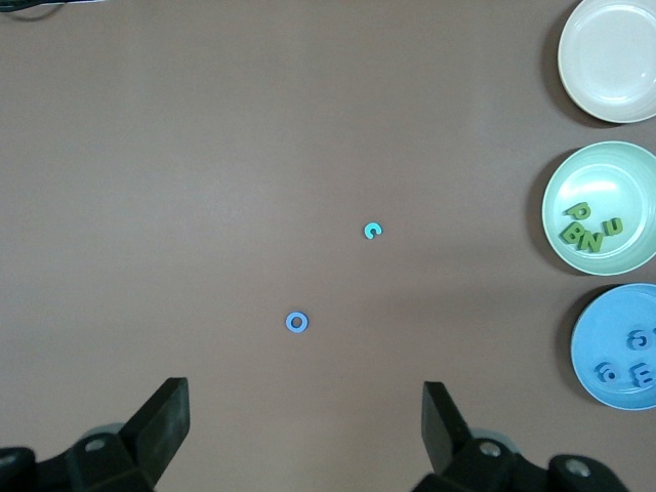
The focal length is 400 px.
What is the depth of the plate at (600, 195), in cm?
59.1
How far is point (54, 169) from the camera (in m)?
0.605
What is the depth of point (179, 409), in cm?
14.3
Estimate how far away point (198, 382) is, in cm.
62.8
